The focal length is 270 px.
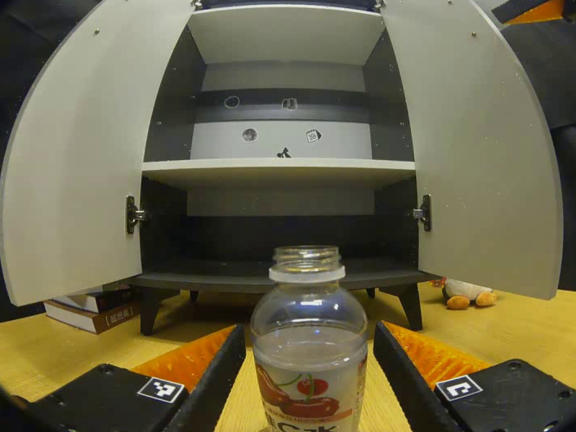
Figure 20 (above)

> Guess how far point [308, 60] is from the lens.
About 63.6 centimeters.
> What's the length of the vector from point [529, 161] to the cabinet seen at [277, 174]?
About 36.0 centimeters.
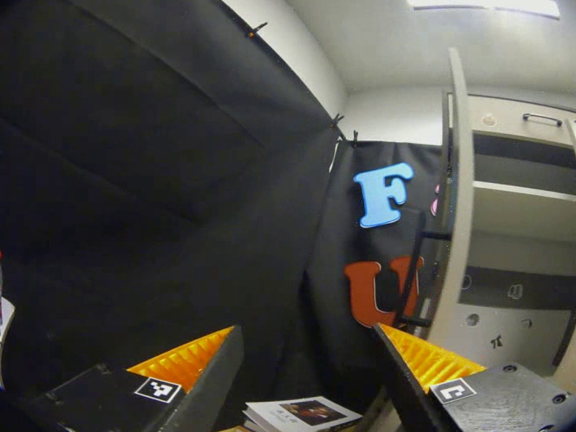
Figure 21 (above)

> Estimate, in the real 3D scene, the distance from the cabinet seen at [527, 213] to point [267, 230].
About 78.9 centimeters.
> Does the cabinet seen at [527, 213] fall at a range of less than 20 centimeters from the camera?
No.
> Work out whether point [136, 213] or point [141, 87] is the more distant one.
Point [136, 213].
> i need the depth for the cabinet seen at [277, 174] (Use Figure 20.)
About 43.1 centimeters.
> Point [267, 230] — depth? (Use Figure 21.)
About 91.7 centimeters.
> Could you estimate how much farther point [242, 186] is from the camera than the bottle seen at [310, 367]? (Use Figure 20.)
About 46.2 centimeters.
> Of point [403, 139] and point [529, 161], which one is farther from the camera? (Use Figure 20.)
Point [403, 139].
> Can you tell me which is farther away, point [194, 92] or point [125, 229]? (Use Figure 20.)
Point [194, 92].
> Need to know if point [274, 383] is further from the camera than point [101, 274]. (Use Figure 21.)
Yes.
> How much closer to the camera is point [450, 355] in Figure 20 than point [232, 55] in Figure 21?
54.9 centimeters.
